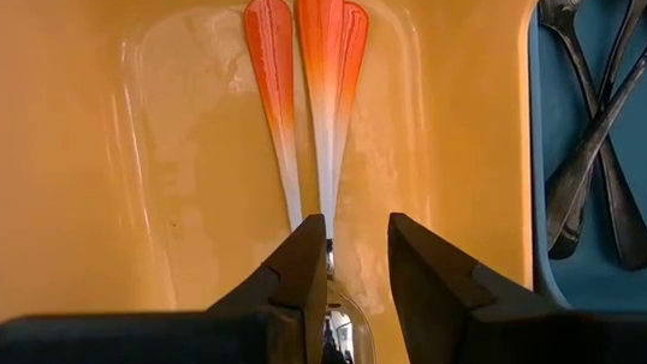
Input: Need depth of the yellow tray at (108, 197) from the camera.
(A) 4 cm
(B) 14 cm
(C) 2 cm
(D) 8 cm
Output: (B) 14 cm
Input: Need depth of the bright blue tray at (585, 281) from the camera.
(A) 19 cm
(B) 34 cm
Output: (A) 19 cm
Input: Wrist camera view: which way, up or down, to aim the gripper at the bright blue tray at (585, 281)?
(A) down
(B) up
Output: (A) down
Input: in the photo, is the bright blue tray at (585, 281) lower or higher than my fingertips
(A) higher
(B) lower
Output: (B) lower
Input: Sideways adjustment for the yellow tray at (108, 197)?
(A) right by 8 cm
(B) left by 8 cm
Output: (B) left by 8 cm
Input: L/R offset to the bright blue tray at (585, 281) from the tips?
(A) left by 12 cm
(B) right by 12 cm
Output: (B) right by 12 cm
